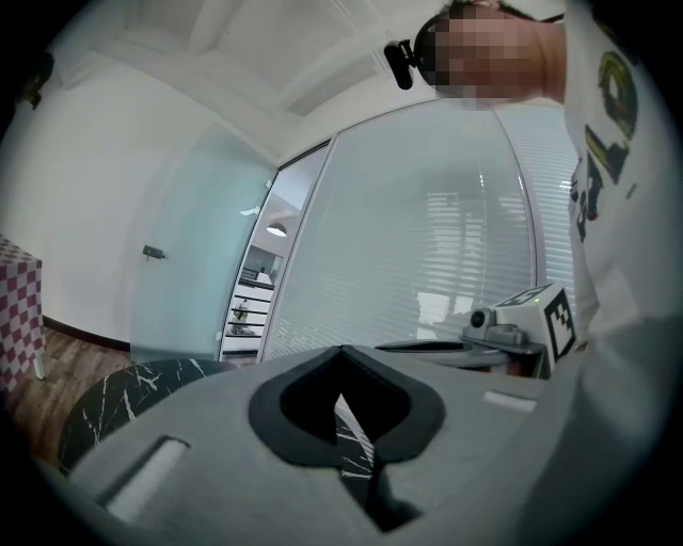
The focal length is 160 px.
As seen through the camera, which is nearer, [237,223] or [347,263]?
[347,263]

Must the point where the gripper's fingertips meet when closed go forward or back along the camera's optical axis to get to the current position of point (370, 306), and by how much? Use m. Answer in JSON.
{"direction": "forward", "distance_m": 0.488}

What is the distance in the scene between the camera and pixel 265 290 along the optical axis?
229.7cm

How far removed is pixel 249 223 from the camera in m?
1.62

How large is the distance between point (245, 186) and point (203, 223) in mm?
616

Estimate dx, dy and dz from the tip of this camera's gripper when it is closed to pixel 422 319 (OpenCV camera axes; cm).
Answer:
(25.7, 11.0, 37.1)

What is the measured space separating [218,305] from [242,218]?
97.7 cm

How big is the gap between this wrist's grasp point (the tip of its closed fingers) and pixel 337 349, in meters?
0.01

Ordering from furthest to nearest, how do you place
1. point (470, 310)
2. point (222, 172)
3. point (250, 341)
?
point (250, 341), point (222, 172), point (470, 310)

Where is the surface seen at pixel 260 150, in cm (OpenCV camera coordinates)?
(-95.1, -141.9, 154.4)

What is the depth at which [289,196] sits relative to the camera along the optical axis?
2.10 meters

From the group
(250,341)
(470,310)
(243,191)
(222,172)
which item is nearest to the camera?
(470,310)

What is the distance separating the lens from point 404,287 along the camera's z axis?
0.54 metres

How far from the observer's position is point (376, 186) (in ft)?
2.41

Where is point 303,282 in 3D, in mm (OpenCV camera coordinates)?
(-198, 66, 843)

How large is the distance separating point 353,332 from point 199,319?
1646 mm

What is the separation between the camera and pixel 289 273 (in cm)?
93.0

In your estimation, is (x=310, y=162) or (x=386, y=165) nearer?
(x=386, y=165)

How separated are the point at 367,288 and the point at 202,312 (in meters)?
1.69

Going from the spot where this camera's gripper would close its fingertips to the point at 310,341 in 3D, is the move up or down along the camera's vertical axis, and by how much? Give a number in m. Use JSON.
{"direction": "down", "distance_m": 0.289}

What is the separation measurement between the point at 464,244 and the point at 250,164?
2.08 m

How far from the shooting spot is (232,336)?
178.9cm

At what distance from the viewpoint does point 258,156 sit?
5.043 feet

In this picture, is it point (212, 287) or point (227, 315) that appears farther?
point (227, 315)

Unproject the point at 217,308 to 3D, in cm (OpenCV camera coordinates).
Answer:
(-130.6, 41.5, 143.3)

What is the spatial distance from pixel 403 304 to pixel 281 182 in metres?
2.13

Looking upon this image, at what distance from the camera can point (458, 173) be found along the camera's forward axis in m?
0.51
